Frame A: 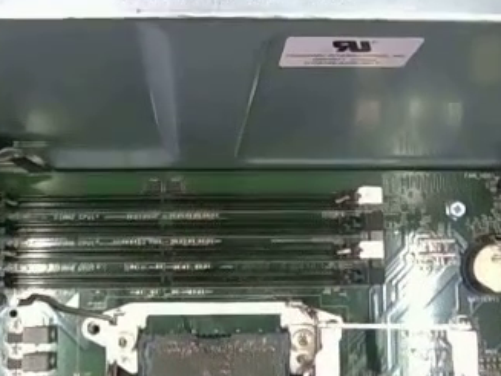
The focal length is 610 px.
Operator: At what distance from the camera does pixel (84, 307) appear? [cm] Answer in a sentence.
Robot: Measured from the camera, pixel (84, 307) is 23.5 centimetres away.
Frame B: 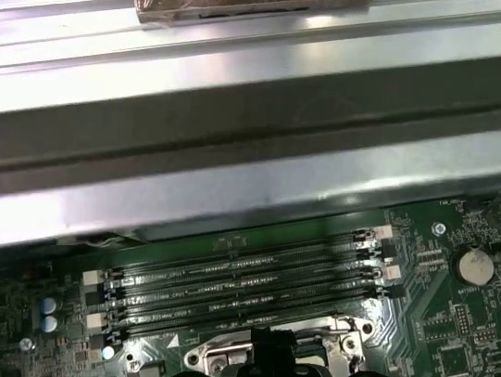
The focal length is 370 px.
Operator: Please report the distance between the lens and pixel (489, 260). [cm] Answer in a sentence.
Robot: Relative to the camera, pixel (489, 260) sits at a depth of 20.2 centimetres.
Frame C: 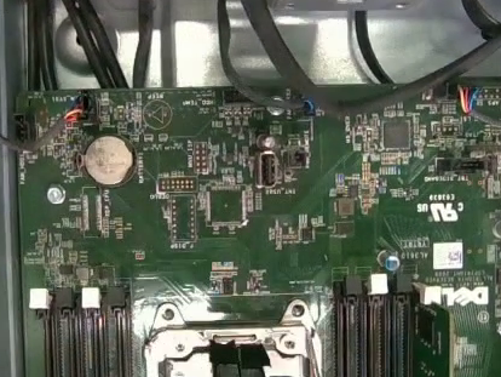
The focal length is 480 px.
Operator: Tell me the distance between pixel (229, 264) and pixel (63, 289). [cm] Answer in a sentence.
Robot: Between pixel (229, 264) and pixel (63, 289), the distance is 6.9 centimetres.
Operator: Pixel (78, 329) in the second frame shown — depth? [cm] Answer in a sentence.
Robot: The picture puts pixel (78, 329) in the second frame shown at a depth of 18.8 centimetres.
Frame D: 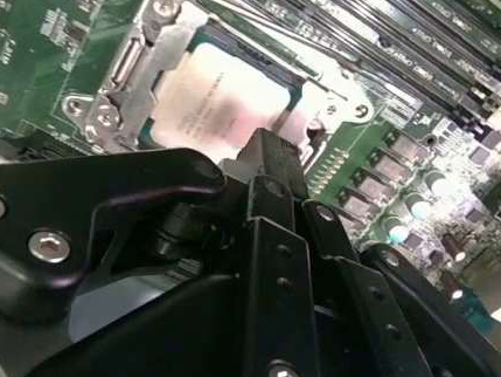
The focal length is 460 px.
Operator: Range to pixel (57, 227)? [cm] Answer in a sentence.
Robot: Pixel (57, 227) is at a depth of 7.2 centimetres.
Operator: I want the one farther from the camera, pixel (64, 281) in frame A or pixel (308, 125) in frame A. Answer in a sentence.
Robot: Between pixel (64, 281) in frame A and pixel (308, 125) in frame A, the greater distance from the camera belongs to pixel (64, 281) in frame A.
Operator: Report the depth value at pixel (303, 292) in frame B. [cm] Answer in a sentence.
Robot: Seen from the camera, pixel (303, 292) in frame B lies at a depth of 19.7 centimetres.
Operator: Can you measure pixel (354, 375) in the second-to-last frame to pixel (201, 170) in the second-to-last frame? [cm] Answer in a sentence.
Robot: Between pixel (354, 375) in the second-to-last frame and pixel (201, 170) in the second-to-last frame, the distance is 11.2 centimetres.
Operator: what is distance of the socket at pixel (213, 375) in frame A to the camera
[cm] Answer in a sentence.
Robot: The socket at pixel (213, 375) in frame A has a depth from the camera of 23.1 centimetres.
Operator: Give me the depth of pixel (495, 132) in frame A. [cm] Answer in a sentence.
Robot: The estimated depth of pixel (495, 132) in frame A from the camera is 21.6 centimetres.
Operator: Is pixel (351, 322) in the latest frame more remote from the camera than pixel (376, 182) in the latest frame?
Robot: no
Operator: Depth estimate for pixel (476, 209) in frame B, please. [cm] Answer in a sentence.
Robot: The distance between the lens and pixel (476, 209) in frame B is 21.4 centimetres.
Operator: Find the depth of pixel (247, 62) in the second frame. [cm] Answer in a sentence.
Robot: The distance from the camera to pixel (247, 62) in the second frame is 25.0 centimetres.
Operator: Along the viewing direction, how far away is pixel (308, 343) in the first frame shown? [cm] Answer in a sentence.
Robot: The distance between the lens and pixel (308, 343) in the first frame shown is 23.4 centimetres.
